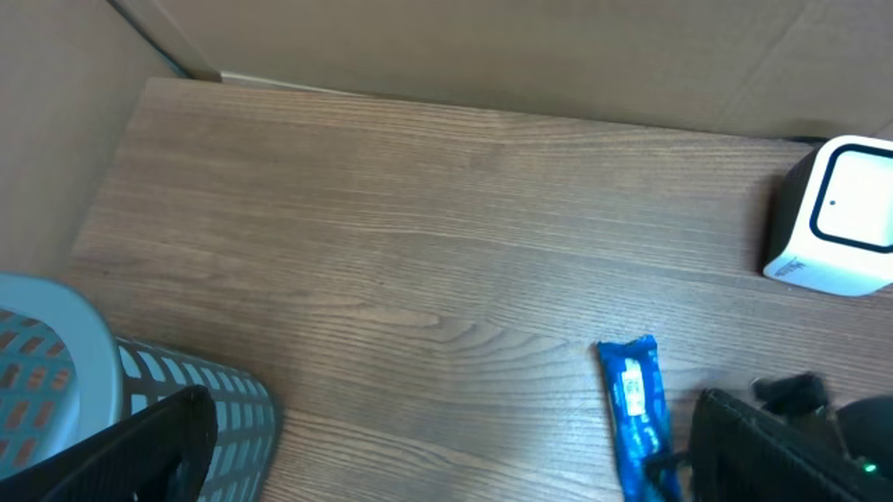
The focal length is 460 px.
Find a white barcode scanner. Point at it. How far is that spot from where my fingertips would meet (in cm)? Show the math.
Where the fingertips would meet: at (443, 413), depth ~ 9.5 cm
White barcode scanner: at (832, 221), depth ~ 38.9 cm
Ahead = object depth - fingertip depth = 38.9 - 9.5 = 29.4 cm
Right of the fingertips ~ 33.4 cm
Down from the fingertips ~ -6.2 cm
Straight-line distance = sqrt(ahead**2 + right**2 + down**2) = sqrt(29.4**2 + 33.4**2 + (-6.2)**2) = 44.9 cm
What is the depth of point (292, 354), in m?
0.486
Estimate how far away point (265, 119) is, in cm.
58.7
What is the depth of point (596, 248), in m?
0.480
